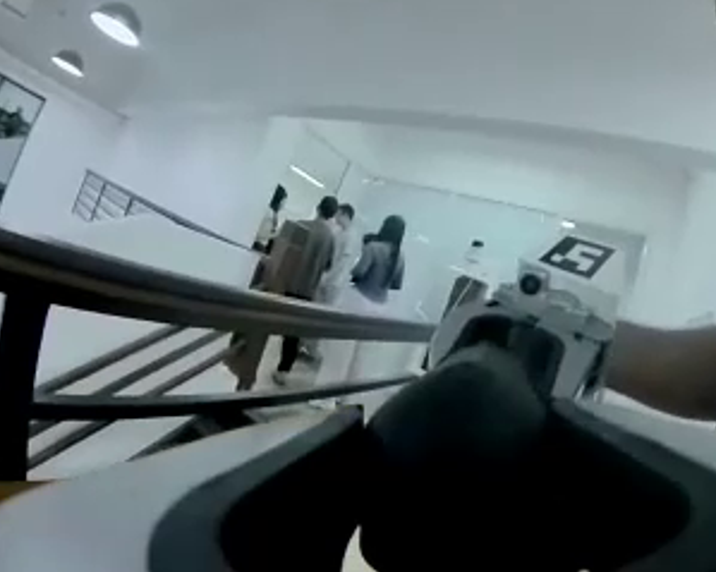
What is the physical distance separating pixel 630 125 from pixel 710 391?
173.3 centimetres

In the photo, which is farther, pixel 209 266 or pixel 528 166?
pixel 528 166

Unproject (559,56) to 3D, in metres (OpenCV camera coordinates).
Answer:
(1.135, -1.347, 1.620)

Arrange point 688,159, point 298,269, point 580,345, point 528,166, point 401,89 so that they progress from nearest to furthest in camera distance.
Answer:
point 580,345 < point 688,159 < point 401,89 < point 298,269 < point 528,166

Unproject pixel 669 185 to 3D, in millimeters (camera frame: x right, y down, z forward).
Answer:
(2868, -874, 2476)

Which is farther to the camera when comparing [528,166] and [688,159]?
[528,166]

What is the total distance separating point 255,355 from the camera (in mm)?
2664

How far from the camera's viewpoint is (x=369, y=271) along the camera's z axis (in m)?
3.00

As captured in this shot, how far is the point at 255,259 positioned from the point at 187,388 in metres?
0.95

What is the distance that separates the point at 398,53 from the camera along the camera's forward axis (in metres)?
2.28

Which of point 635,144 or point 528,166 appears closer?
point 635,144

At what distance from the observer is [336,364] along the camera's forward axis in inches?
132.45

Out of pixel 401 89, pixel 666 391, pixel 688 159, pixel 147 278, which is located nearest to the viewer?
pixel 666 391

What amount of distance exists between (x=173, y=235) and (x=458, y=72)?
6.620ft

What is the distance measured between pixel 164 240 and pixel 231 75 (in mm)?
2197

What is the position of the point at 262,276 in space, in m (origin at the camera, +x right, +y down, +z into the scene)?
(-0.701, -0.063, 2.697)

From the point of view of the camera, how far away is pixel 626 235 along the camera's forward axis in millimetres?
2719

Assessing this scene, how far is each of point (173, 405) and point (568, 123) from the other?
2.00 metres

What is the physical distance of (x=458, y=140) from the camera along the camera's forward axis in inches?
145.45

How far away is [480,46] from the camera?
1.92m

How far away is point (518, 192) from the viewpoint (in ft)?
11.18

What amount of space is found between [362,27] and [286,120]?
4.211 ft

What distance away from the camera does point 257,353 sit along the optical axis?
2.68 m
